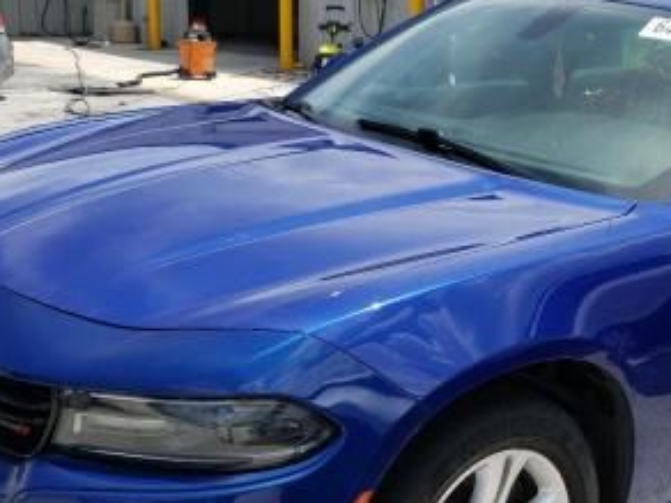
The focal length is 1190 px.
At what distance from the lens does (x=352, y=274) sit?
7.75 feet

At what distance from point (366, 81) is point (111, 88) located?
1075cm

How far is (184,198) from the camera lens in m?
2.81

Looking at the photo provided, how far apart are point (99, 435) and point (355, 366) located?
0.48 m

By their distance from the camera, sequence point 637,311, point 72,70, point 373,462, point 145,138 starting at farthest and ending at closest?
point 72,70, point 145,138, point 637,311, point 373,462

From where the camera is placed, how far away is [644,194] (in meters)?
2.89

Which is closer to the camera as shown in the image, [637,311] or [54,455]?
[54,455]

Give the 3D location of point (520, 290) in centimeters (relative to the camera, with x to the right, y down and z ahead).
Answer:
(39, 8, 244)

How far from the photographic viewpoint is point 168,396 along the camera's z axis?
7.12 feet

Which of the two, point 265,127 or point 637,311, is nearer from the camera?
point 637,311

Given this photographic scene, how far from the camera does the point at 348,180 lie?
116 inches

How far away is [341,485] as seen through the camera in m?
2.17

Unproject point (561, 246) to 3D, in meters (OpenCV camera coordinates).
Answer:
(0.50, -0.01, 2.58)

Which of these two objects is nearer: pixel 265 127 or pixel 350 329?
pixel 350 329

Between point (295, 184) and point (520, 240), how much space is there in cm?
61

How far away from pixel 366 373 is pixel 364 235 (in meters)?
0.44

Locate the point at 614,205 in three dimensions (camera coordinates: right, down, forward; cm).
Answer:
(68, -11, 282)

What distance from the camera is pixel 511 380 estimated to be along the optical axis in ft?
8.22

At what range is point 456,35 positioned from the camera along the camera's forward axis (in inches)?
150

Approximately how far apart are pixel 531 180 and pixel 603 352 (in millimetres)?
588

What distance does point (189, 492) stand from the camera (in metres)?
2.14

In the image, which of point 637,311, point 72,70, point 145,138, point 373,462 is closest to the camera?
point 373,462

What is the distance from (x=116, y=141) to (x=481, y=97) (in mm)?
1041
